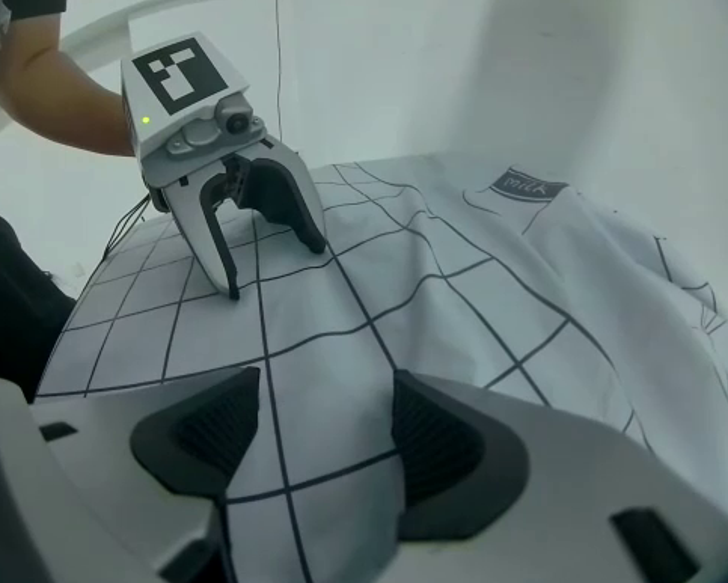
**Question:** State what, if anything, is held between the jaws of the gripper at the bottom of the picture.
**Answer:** Nothing is clearly gripped.

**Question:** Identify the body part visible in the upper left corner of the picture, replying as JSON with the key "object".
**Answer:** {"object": "arm"}

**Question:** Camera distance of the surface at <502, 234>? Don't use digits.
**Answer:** nineteen centimetres

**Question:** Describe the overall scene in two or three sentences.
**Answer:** A white fabric with a black grid pattern is spread out, with folds and wrinkles towards the right. A white and black gripper with a square black-and-white marker on top is over the fabric at the upper left, with a person's arm behind it. The jaws of another gripper are visible in the foreground, and the background is pale and plain.

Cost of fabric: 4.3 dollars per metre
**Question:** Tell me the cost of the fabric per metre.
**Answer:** The fabric costs 4.3 dollars per metre.

